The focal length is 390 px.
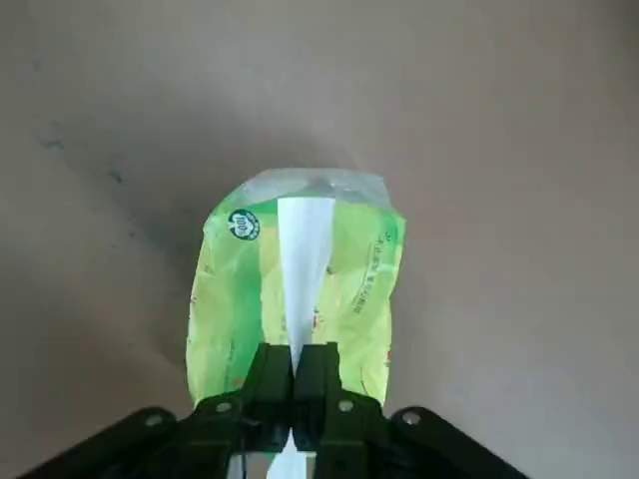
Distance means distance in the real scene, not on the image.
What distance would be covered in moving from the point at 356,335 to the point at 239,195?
0.296 feet

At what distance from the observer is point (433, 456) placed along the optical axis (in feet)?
0.28

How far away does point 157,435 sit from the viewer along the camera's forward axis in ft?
0.29

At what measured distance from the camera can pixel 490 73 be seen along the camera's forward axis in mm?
213

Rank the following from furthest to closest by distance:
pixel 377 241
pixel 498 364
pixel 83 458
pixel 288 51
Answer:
pixel 498 364, pixel 288 51, pixel 377 241, pixel 83 458

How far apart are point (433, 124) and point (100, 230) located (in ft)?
0.63

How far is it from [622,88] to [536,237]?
9.8 centimetres

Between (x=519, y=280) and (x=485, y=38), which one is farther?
(x=519, y=280)

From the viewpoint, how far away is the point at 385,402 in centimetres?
25.5

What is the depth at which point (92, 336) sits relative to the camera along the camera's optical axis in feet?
0.72

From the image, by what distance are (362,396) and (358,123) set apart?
15.0cm

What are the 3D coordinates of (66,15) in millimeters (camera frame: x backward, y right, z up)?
(-182, -122, 109)

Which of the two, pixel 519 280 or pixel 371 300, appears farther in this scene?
pixel 519 280

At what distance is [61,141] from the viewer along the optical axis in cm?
19.4

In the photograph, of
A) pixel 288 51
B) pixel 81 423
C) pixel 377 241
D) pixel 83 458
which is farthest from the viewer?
pixel 81 423

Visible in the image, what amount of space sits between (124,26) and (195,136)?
6.0cm

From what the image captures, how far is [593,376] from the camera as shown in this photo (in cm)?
27.2

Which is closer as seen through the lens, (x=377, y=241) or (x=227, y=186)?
(x=377, y=241)

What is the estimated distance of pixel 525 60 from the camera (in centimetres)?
21.4

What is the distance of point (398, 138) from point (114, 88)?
15.0 centimetres

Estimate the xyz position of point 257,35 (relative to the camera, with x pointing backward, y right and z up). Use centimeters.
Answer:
(-19.4, -3.3, 10.6)

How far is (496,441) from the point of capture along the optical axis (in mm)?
276

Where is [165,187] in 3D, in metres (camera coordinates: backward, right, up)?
(-0.206, -0.084, 0.030)
